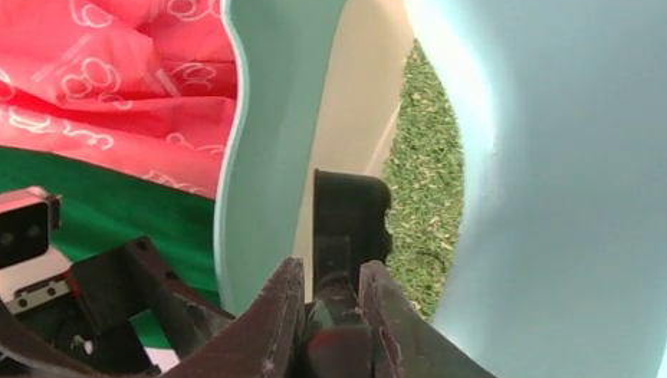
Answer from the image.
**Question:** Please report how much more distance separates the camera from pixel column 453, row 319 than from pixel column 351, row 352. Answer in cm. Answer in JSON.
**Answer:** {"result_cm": 6.9}

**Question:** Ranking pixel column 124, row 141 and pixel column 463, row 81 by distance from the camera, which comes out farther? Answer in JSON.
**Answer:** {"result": "pixel column 124, row 141"}

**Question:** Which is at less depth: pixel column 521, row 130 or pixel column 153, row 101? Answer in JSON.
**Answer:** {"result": "pixel column 521, row 130"}

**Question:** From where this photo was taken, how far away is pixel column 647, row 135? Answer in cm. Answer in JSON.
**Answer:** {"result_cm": 16.6}

